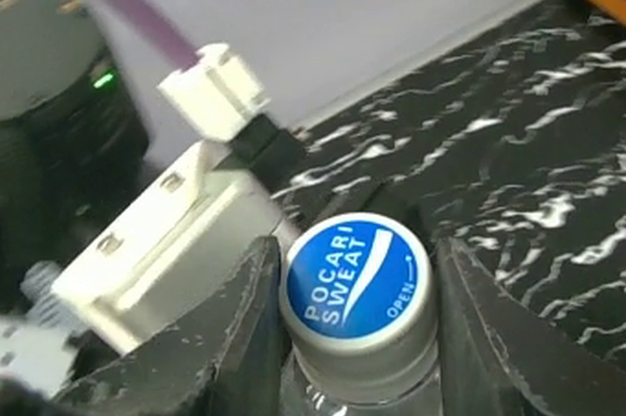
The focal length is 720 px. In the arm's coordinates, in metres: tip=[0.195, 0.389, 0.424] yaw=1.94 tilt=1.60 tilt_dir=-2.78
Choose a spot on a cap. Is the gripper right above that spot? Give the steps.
Cap: at (358, 310)
Spot straight below the gripper: (363, 255)
Gap right in the image: about 0.002 m
Gap up in the image: about -0.022 m
Image right, in the arm's axes = (cos(yaw), sin(yaw)) = (cos(1.94), sin(1.94)) = (-0.361, 0.933)
Image up, in the arm's axes = (-sin(yaw), cos(yaw)) = (-0.933, -0.361)
Move = gap right * image right + gap up * image up = 0.002 * (-0.361, 0.933) + (-0.022) * (-0.933, -0.361) = (0.020, 0.010) m
Goal = tip + move = (0.195, 0.389) + (0.020, 0.010) = (0.215, 0.399) m
Distance to move = sqrt(0.020^2 + 0.010^2) = 0.022 m
Lined up (within 0.02 m)? 0.022 >= 0.02, so no
